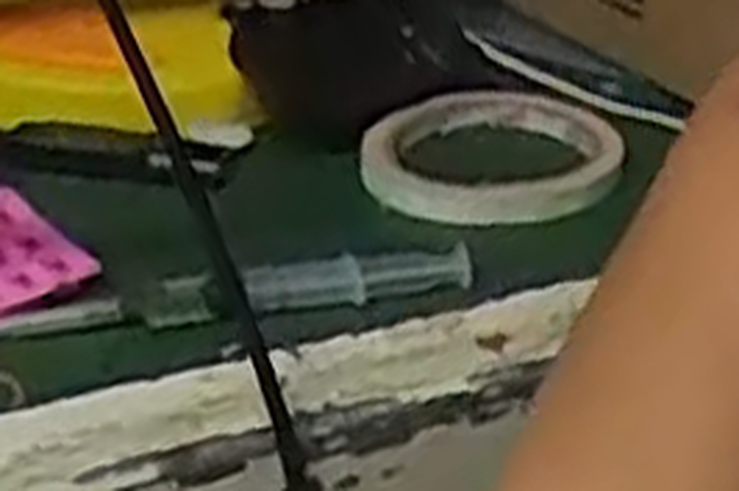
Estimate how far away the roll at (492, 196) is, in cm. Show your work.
Edge pixels: (358, 153), (626, 153)
Real span ~ 10.3 cm
Span in the image = 626 - 358 = 268 px
Focal length ~ 1770 px
Distance = focal length * real span / span in the image = 1770 * 10.3 / 268 = 68.0 cm
